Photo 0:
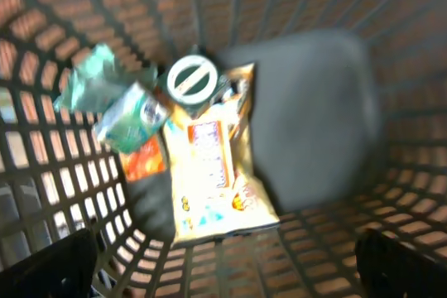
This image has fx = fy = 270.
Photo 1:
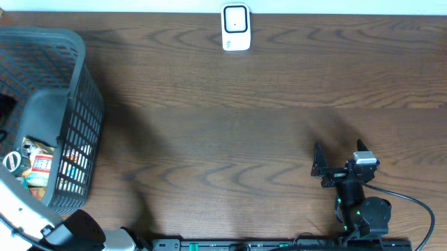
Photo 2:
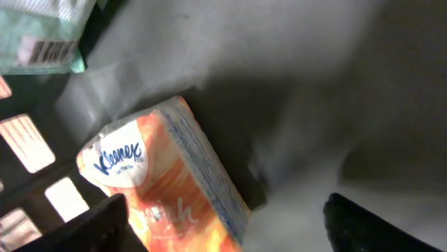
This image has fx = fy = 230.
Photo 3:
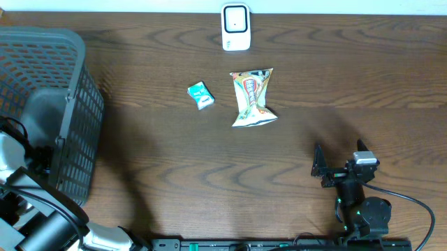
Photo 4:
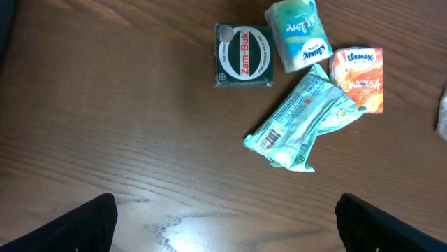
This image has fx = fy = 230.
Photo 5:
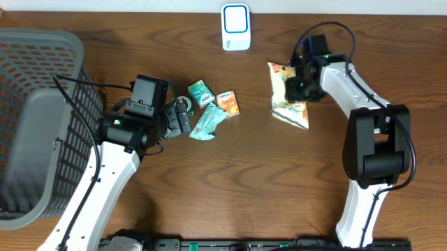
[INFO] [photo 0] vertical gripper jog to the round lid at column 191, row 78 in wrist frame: 7 mm up
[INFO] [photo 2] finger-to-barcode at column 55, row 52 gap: 91 mm
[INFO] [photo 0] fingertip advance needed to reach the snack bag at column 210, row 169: 205 mm
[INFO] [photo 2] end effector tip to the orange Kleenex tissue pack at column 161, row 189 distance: 27 mm
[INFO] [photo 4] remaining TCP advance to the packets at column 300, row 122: 148 mm
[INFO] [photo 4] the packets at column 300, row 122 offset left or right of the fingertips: 80 mm right
